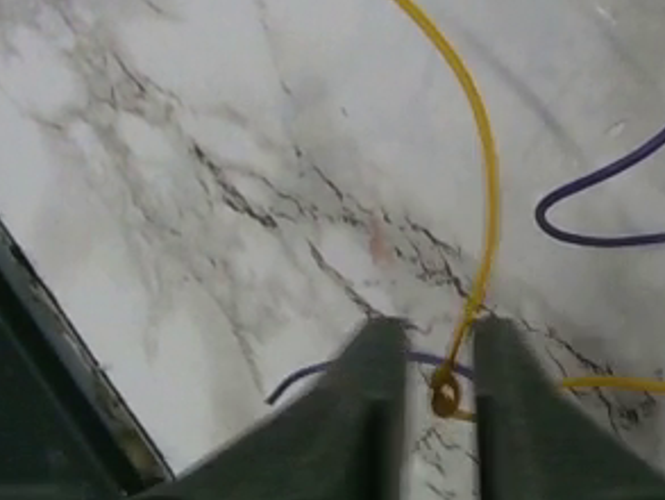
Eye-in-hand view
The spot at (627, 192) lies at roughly 17 centimetres from the camera.
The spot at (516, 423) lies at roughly 9 centimetres from the camera.
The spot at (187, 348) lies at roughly 24 centimetres from the camera.
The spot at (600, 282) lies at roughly 18 centimetres from the camera.
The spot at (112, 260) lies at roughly 25 centimetres from the camera.
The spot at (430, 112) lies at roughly 19 centimetres from the camera.
